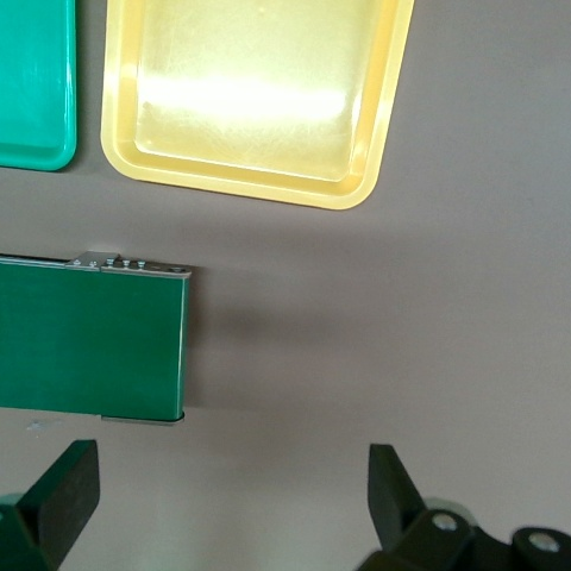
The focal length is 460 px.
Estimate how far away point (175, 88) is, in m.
0.44
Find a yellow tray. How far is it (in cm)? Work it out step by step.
Pixel: (248, 98)
Edges: (103, 90), (392, 105)
Span in the image = √((392 − 103)² + (105 − 90)²) = 289 px
Actual span ≈ 26.7 cm
Depth = focal length × actual span / span in the image = 460 × 26.7 / 289 = 42.5 cm
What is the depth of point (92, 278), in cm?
42.5
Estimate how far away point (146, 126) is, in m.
0.45
